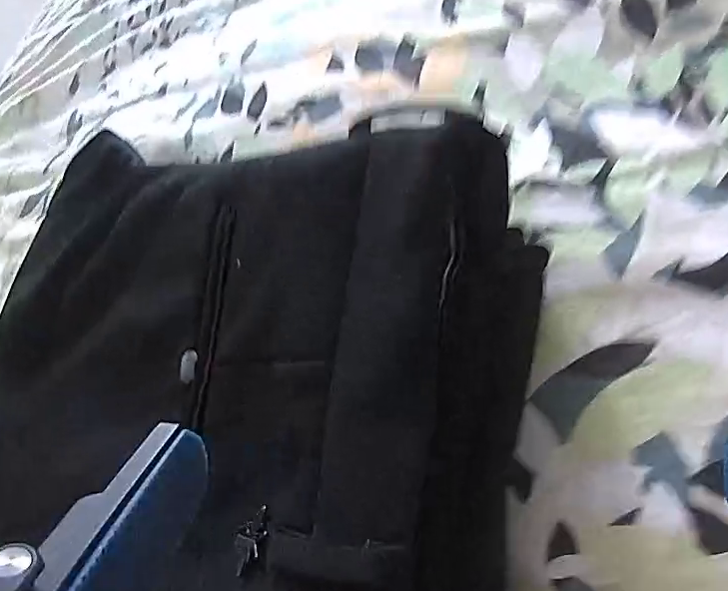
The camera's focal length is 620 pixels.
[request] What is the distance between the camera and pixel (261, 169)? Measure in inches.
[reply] about 9.4 inches
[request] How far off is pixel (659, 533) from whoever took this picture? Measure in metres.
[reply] about 0.169 metres
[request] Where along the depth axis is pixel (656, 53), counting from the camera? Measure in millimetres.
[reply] about 257 millimetres
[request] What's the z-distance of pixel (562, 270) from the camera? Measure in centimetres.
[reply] about 22.7 centimetres
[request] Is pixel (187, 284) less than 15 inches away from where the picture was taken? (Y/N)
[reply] Y
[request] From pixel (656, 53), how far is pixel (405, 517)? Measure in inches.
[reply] about 9.5 inches
